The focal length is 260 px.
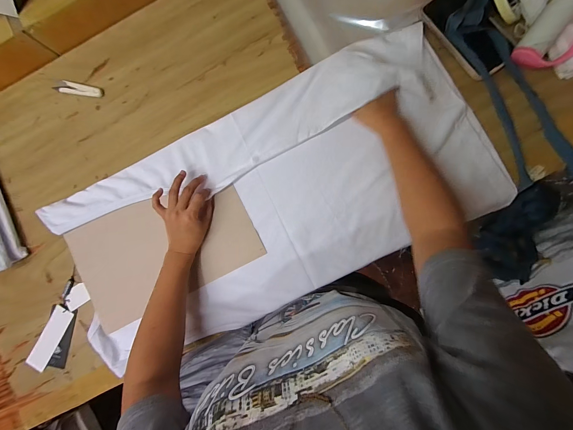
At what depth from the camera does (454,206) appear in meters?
0.355

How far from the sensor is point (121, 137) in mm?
499

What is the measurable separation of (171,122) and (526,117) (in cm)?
60.3

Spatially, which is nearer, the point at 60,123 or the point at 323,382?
the point at 323,382

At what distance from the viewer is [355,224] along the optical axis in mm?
447

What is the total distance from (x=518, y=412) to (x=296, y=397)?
6.04 inches

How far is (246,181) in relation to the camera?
46.3cm

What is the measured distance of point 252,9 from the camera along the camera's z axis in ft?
1.578

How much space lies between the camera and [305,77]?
1.485 feet

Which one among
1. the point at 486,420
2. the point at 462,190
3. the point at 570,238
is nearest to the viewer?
the point at 486,420

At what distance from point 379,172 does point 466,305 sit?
0.834 feet

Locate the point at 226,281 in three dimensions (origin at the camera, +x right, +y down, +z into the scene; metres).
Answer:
(-0.104, 0.115, 0.456)

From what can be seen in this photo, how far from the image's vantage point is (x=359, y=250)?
0.443 m

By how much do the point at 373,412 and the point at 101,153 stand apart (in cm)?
58.3

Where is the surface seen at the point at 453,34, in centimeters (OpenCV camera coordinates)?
(26.3, -28.4, 41.6)

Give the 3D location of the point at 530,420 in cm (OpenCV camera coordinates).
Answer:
(14.2, 12.0, 15.4)

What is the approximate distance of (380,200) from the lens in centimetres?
44.1

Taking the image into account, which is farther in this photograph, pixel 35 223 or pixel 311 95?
pixel 35 223

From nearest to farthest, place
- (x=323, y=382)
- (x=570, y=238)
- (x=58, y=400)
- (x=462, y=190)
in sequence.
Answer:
1. (x=323, y=382)
2. (x=462, y=190)
3. (x=58, y=400)
4. (x=570, y=238)

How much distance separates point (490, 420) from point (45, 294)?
65.9 cm

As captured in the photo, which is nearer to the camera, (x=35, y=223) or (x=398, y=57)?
(x=398, y=57)

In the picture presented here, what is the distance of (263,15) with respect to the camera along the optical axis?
47.8cm

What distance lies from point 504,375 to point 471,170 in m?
0.351
